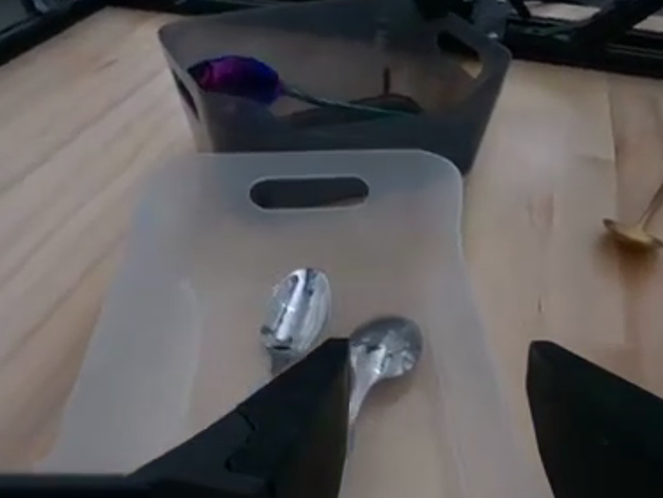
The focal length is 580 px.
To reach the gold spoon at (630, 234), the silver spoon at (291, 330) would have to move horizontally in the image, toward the right.
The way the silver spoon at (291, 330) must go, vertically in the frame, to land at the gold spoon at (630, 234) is up.
